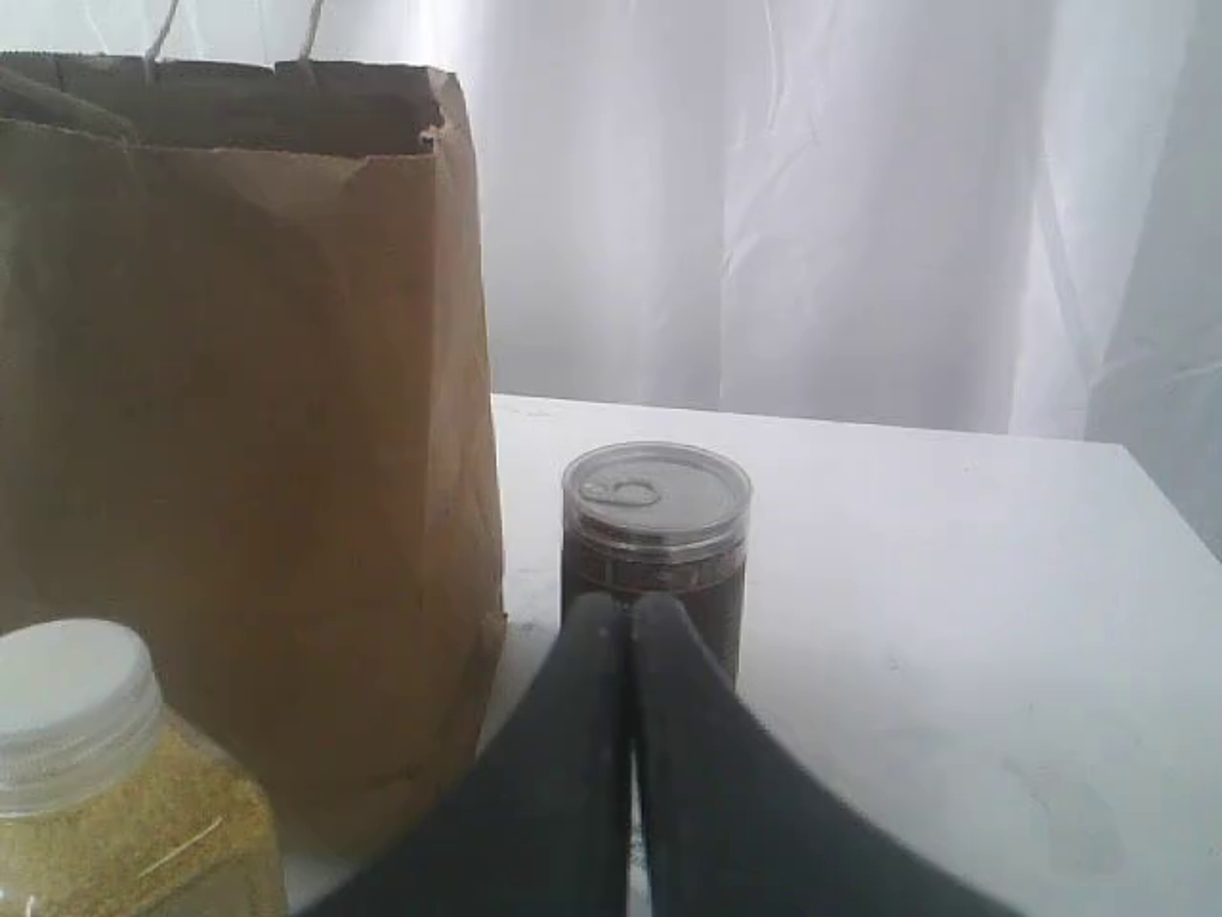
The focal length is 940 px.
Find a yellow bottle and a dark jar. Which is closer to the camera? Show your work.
Yellow bottle: at (105, 784), depth ≈ 19.4 cm
Dark jar: at (653, 545), depth ≈ 34.3 cm
Comparison: 19.4 < 34.3
Closer: yellow bottle
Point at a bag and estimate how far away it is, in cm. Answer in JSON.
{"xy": [231, 423], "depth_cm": 26.5}
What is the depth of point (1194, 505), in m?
0.801
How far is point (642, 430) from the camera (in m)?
0.730
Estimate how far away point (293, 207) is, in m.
0.235
